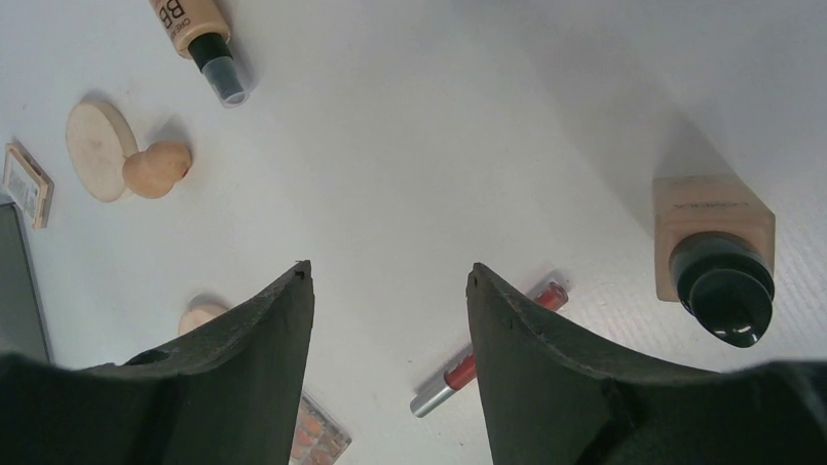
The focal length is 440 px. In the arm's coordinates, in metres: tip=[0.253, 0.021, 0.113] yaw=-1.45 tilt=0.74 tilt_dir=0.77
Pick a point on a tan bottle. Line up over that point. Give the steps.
Tan bottle: at (713, 219)
Spot straight below the gripper: (487, 194)
Error right in the picture: about 0.091 m
Error up in the picture: about 0.020 m, after correcting for the viewing angle (in raw pixels, the point is below the landing spot)
Picture right, in the arm's axes = (cos(yaw), sin(yaw)) = (cos(-1.45), sin(-1.45)) = (0.121, -0.993)
Picture up, in the arm's axes = (-sin(yaw), cos(yaw)) = (0.993, 0.121)
Move = error right * picture right + error up * picture up = 0.091 * (0.121, -0.993) + 0.020 * (0.993, 0.121) = (0.031, -0.088) m
New position = tip + move = (0.253, 0.021) + (0.031, -0.088) = (0.284, -0.067) m
Length of the move = sqrt(0.031^2 + (-0.088)^2) = 0.093 m
Lined up before moving (within 0.02 m)? 0.093 >= 0.02, so no
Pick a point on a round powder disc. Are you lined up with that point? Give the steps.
Round powder disc: at (99, 137)
Spot straight below the gripper: (487, 194)
Error right in the picture: about -0.342 m
Error up in the picture: about 0.009 m
Picture right, in the arm's axes = (cos(yaw), sin(yaw)) = (cos(-1.45), sin(-1.45)) = (0.121, -0.993)
Picture up, in the arm's axes = (-sin(yaw), cos(yaw)) = (0.993, 0.121)
Move = error right * picture right + error up * picture up = -0.342 * (0.121, -0.993) + 0.009 * (0.993, 0.121) = (-0.032, 0.341) m
New position = tip + move = (0.253, 0.021) + (-0.032, 0.341) = (0.221, 0.362) m
Length of the move = sqrt((-0.032)^2 + 0.341^2) = 0.342 m
Lined up (within 0.02 m)? 0.342 >= 0.02, so no
